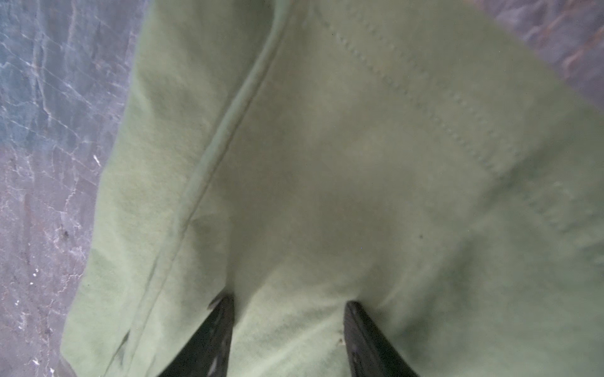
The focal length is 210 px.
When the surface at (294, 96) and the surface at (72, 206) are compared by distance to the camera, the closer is the surface at (294, 96).
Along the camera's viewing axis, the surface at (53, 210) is 140 mm out.
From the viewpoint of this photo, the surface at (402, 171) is 76 mm away.
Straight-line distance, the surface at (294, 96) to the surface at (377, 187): 45 mm.
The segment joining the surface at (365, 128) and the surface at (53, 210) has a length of 197 mm.
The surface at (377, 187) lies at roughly 80 mm from the camera.
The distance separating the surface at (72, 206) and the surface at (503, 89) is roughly 217 mm.
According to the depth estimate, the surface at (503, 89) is 62 mm from the camera.
